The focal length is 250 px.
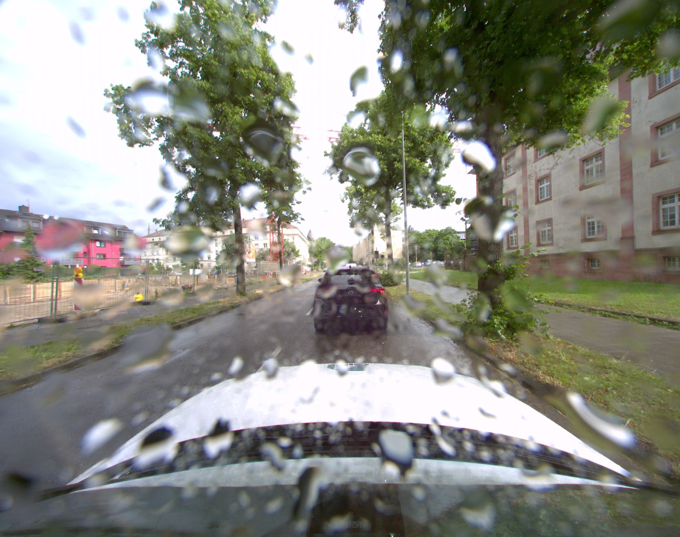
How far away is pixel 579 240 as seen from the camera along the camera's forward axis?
1657 cm

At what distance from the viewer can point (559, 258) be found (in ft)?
59.5

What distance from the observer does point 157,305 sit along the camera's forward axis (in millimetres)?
10472

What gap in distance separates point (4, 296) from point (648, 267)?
61354mm

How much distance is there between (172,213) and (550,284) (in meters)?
17.4

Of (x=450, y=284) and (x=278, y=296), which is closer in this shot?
(x=278, y=296)

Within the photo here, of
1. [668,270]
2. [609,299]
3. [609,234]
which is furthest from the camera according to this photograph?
[609,234]

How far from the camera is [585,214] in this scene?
16194 millimetres

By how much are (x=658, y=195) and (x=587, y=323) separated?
508 inches

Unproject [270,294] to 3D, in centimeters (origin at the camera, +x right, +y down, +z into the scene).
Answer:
(-458, 171, 1572)

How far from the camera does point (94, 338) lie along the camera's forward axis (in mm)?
5496

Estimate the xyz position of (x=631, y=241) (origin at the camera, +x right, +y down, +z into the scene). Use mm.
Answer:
(15275, -1317, 13557)

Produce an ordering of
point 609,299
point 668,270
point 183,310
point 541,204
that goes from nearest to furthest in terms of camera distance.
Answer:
point 609,299
point 183,310
point 668,270
point 541,204

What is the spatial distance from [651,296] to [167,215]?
56.7 ft

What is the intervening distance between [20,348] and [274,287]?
14091 millimetres

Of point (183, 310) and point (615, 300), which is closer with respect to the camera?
point (615, 300)

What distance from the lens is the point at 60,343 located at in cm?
528

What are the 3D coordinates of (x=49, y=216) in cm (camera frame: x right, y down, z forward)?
(-6063, -1021, 5232)

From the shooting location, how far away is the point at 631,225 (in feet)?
44.4

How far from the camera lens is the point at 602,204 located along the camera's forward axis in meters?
15.1

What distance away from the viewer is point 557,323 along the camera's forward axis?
5.55 metres

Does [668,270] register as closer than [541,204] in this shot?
Yes

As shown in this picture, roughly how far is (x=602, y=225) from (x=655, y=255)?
338 cm
